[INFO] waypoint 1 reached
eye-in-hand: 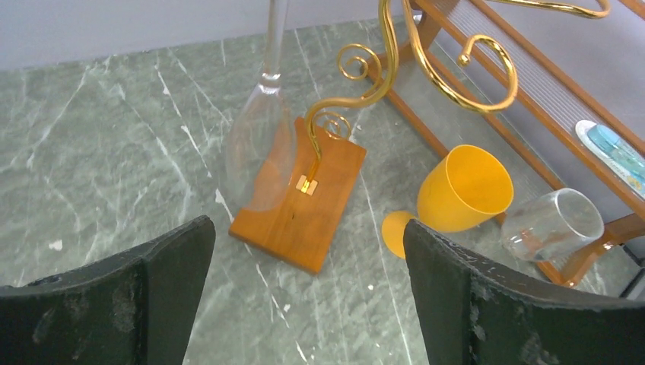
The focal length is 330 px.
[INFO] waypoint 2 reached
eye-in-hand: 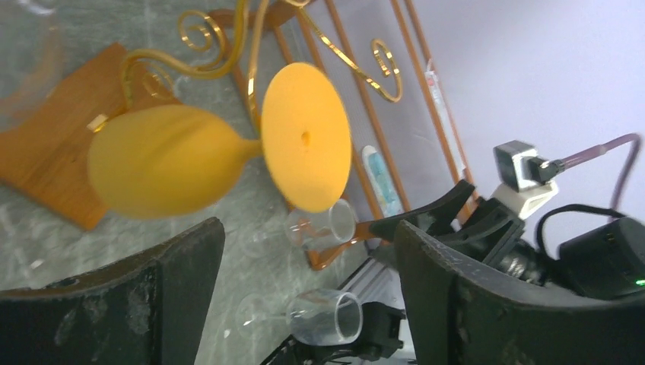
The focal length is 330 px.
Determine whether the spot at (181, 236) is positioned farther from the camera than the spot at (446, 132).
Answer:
nope
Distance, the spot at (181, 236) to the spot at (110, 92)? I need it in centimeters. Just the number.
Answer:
37.1
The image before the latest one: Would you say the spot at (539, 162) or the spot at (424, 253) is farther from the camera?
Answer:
spot at (539, 162)
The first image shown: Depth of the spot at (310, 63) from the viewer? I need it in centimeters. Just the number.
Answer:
60.6
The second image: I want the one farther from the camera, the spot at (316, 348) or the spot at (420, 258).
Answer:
spot at (316, 348)
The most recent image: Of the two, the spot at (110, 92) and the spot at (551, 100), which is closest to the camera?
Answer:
spot at (110, 92)
